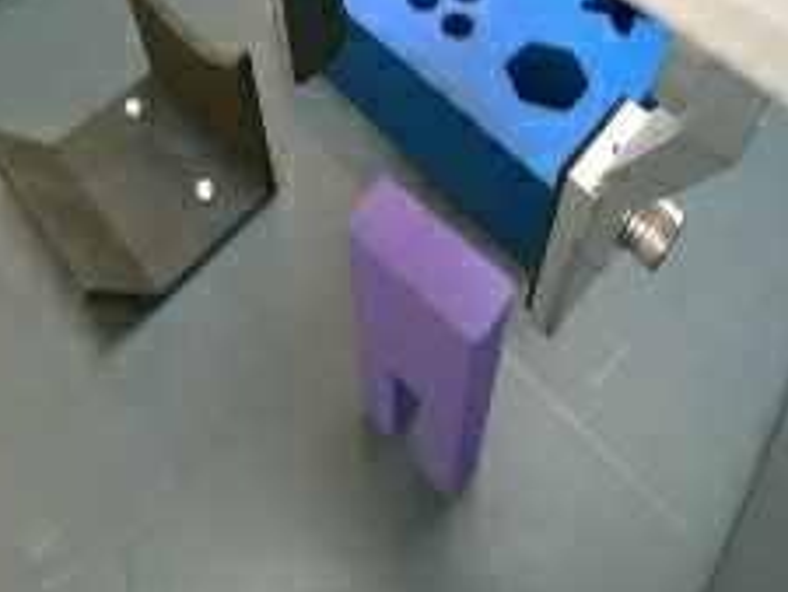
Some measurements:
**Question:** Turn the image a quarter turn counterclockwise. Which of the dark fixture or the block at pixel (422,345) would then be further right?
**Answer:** the block

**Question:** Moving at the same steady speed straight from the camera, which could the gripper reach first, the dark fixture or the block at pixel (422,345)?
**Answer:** the block

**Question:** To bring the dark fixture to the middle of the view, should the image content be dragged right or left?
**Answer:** right

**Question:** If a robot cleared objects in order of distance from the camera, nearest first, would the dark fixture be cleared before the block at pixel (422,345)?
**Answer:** no

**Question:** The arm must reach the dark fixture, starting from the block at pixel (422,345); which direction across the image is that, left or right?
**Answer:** left

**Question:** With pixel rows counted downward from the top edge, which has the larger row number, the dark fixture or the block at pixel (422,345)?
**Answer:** the block

